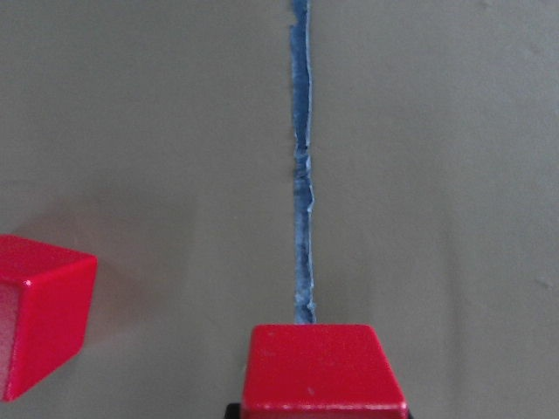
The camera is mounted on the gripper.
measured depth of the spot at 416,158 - 18.1 centimeters
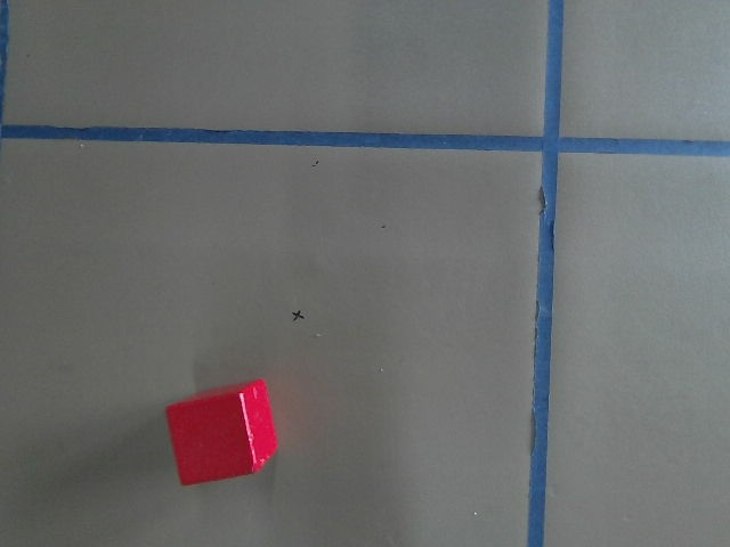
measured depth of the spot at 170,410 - 31.7 centimeters
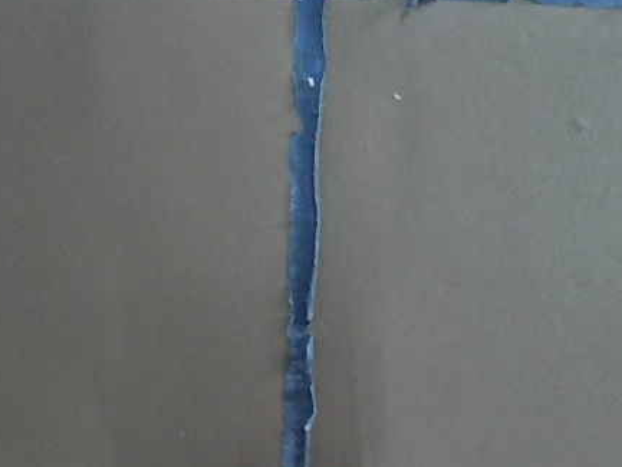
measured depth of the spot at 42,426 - 18.0 centimeters
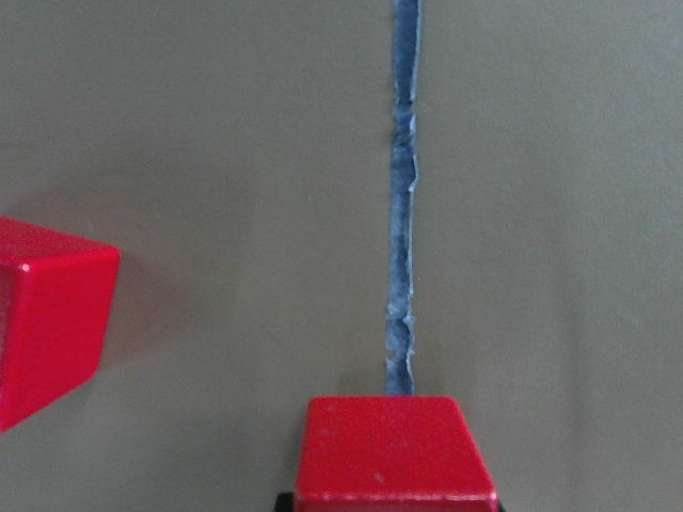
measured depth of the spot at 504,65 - 16.2 centimeters
